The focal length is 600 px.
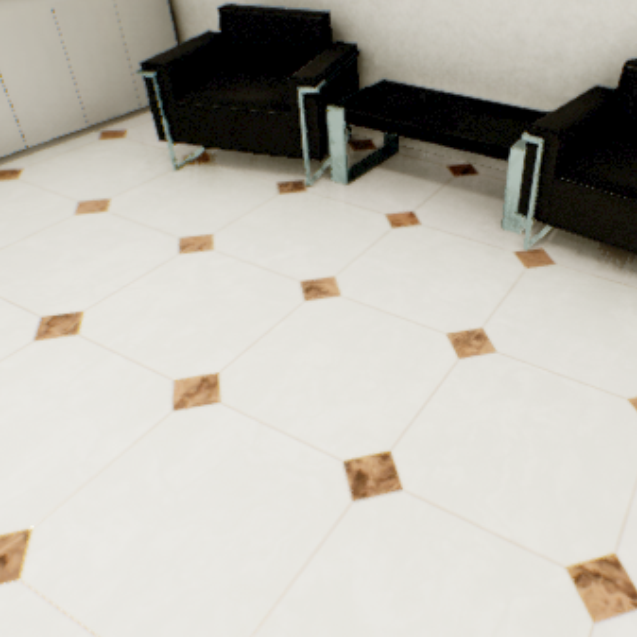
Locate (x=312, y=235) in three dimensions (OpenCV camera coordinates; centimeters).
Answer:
(0, -43, 315)

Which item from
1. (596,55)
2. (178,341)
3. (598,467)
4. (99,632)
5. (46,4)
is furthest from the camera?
(46,4)

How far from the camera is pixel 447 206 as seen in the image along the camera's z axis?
130 inches

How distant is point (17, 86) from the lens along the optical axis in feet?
12.9

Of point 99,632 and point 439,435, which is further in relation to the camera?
point 439,435

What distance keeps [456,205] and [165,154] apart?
1926 millimetres

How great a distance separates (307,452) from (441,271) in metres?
1.19

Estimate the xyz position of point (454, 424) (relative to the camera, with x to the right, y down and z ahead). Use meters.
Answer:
(0.49, 0.37, 2.06)

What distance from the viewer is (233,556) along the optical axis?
5.84 ft

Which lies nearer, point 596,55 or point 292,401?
point 292,401

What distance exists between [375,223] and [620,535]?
201cm

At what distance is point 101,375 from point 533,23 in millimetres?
2740

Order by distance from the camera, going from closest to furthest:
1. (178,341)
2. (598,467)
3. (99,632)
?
(99,632), (598,467), (178,341)

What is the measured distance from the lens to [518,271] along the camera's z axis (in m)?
2.77

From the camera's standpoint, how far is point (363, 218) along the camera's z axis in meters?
3.26

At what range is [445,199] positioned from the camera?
11.1 feet

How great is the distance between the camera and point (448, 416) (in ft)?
6.88

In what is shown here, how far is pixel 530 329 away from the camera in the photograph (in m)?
2.42

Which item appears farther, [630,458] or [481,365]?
[481,365]

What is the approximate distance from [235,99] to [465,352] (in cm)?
208

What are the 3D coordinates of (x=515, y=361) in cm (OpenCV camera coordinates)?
(78, 17, 228)

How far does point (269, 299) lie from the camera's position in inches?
108

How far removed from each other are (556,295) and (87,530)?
1986mm
